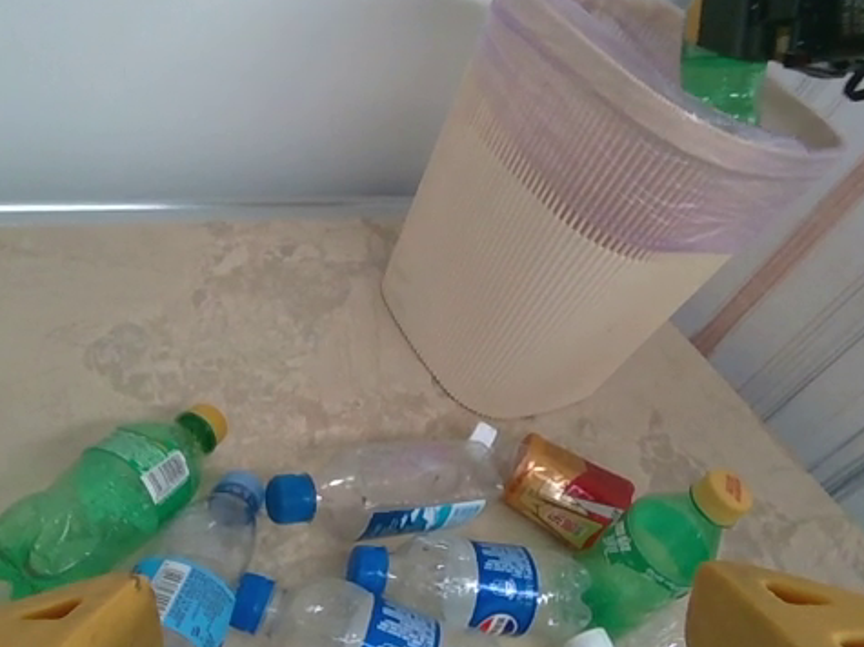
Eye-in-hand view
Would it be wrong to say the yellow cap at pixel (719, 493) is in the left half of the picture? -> yes
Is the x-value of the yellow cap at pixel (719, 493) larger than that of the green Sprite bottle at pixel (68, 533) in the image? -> yes
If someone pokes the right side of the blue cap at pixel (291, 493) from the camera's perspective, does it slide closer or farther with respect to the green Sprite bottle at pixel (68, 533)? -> closer
